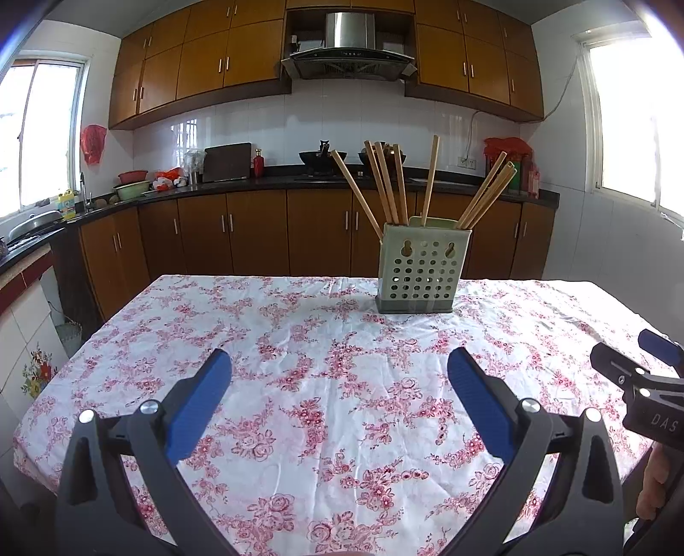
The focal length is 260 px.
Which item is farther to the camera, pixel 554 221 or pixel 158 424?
pixel 554 221

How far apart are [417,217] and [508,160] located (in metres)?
1.872

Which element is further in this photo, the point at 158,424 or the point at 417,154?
the point at 417,154

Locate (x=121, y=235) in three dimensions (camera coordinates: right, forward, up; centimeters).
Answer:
(-143.9, 126.6, 28.5)

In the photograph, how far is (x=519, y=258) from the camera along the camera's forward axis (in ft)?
5.157

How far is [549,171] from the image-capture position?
4.648 feet

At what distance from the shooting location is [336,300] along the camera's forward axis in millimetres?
439

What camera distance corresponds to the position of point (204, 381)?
0.086 meters

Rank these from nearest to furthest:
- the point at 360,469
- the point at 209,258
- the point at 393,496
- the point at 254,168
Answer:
the point at 393,496, the point at 360,469, the point at 209,258, the point at 254,168

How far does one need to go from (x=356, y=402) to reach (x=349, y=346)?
0.093 meters

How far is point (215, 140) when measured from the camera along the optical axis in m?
1.759

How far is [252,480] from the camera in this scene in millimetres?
157

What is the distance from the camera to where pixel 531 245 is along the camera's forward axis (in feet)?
5.013

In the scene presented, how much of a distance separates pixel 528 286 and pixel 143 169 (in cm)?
284.7

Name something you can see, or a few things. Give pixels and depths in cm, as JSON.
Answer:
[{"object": "pale green perforated utensil holder", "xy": [421, 270], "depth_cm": 37.9}, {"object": "dark counter", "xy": [256, 184], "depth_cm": 140.7}]

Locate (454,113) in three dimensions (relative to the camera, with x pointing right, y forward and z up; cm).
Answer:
(92.4, 168.0, 134.0)

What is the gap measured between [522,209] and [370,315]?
165.9 centimetres

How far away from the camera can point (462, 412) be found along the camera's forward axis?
22.3 centimetres
